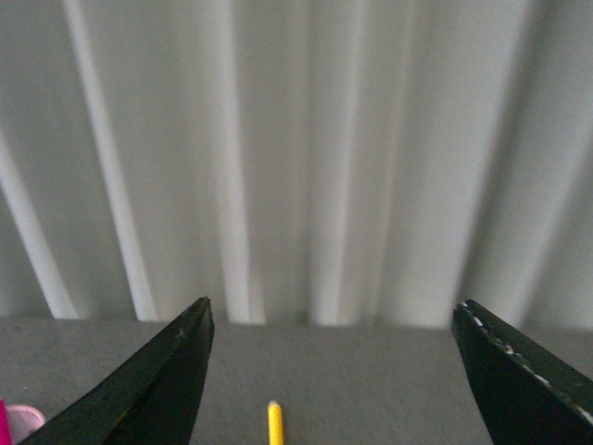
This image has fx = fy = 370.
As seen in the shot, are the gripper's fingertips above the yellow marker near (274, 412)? yes
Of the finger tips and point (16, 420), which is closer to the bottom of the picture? point (16, 420)
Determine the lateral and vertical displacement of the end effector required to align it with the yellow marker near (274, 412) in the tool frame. left: 3.7 centimeters, down: 36.7 centimeters
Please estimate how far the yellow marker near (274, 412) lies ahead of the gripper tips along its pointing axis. 21.0 centimeters
